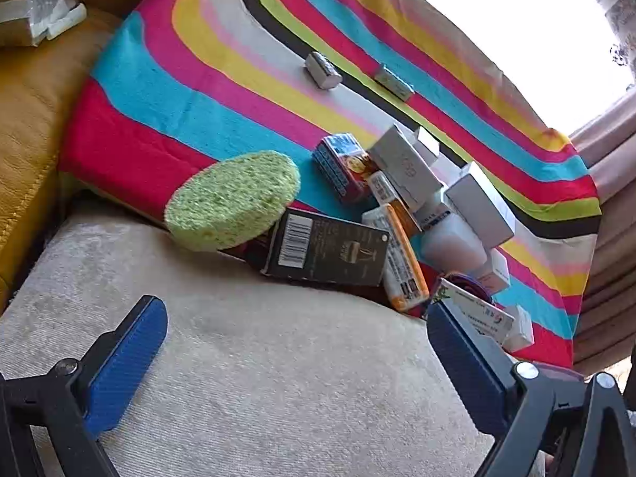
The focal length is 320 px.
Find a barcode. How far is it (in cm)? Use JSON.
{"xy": [296, 232], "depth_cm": 17.7}
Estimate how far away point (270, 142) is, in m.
0.276
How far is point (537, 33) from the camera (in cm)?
52.2
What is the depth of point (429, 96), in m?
0.554
